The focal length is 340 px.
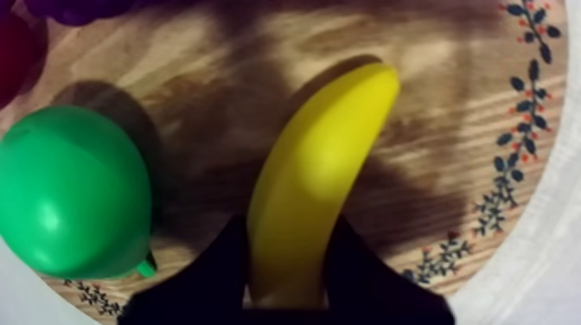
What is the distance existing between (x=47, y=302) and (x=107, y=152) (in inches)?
6.91

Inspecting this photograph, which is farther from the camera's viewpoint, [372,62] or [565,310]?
[565,310]

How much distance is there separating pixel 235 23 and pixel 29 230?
97 millimetres

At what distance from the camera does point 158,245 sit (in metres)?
0.14

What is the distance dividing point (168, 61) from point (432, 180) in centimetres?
11.2

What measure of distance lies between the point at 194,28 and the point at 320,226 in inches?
3.19

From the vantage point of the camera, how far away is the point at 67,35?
0.11 metres

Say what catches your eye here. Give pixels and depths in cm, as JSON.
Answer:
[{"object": "board", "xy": [449, 130], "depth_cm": 11.9}, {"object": "pear", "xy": [73, 203], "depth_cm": 8.1}, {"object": "banana", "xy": [320, 164], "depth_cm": 9.8}]

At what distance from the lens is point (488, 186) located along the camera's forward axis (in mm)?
124

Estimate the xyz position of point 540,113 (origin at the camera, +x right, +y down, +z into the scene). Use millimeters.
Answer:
(99, -21, 111)

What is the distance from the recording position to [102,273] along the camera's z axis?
0.10m

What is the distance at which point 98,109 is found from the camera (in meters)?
0.12

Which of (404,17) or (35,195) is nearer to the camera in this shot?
(35,195)

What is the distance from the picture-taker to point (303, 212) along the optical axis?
0.10 metres

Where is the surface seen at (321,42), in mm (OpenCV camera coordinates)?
(7, -42, 112)

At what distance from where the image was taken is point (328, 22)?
0.357 feet

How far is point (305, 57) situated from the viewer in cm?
11.4
